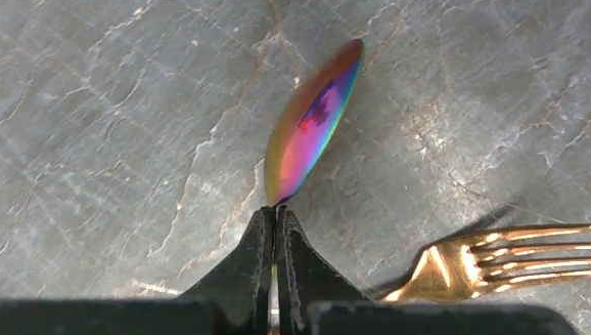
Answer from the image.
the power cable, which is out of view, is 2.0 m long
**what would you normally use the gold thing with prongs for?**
it's a fork, used for picking up food and eating it.

**what is distance of the fork at 504,255 to the camera
(in metres)**
0.153 m

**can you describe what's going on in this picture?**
a shiny rainbow-colored spoon is at the tips of a dark gripper, over a grey surface with pale, stone-like veins. a gold fork lies off to the lower right, partly cut off by the edge of the photo.

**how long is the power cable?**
2.0 m

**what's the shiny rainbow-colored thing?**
a spoon

**The spoon at 312,123: less than 0.3 m from camera? (yes/no)**
yes

